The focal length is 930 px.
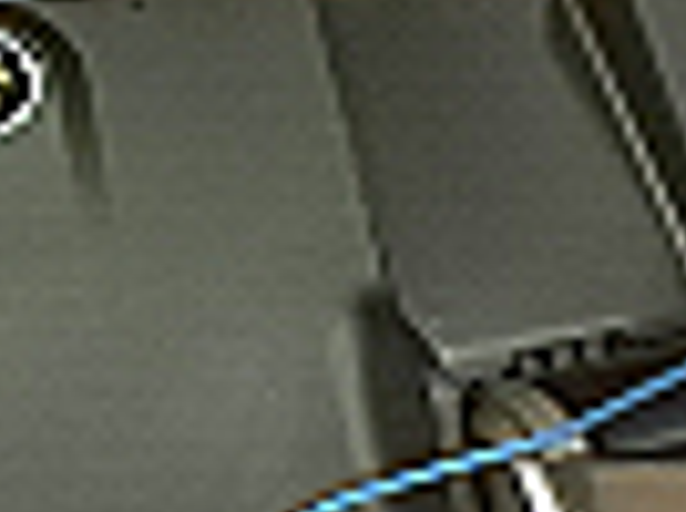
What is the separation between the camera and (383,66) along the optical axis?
1.705 feet

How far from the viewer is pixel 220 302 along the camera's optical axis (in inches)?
16.80

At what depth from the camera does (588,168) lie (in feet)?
1.733

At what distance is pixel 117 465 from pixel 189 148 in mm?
149

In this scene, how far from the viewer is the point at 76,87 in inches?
17.22

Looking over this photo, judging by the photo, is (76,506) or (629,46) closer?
(76,506)

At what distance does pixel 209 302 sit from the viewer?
0.426 metres

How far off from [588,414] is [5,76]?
292 millimetres

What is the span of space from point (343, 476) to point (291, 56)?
0.206 m

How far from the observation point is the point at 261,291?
432 mm

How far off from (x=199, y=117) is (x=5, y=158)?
9.3 centimetres

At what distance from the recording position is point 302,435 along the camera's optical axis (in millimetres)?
416

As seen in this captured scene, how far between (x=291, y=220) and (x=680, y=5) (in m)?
0.274

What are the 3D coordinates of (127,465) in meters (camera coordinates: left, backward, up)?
(0.092, -0.401, -0.089)

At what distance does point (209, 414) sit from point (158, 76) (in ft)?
0.542

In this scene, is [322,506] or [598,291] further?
[598,291]

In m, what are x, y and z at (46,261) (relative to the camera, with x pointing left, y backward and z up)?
(0.134, -0.415, -0.002)

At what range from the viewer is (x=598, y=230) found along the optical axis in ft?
1.690

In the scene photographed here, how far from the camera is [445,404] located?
40.0 cm

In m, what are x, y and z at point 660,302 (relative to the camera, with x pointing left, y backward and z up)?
(-0.169, -0.507, -0.024)
